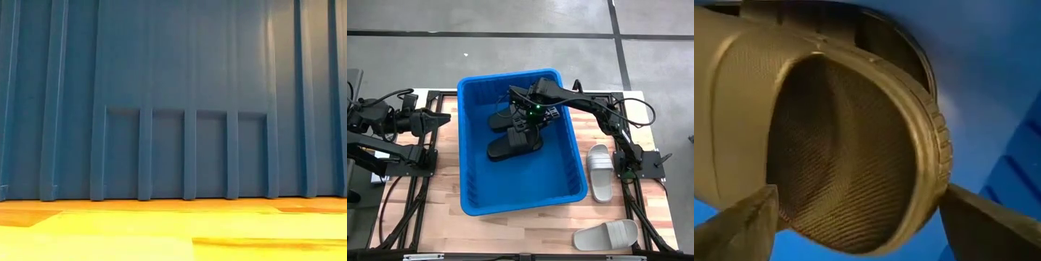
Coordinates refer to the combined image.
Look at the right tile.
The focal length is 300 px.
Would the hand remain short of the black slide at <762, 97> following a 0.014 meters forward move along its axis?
Yes
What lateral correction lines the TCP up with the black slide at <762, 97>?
4.0 centimeters to the left
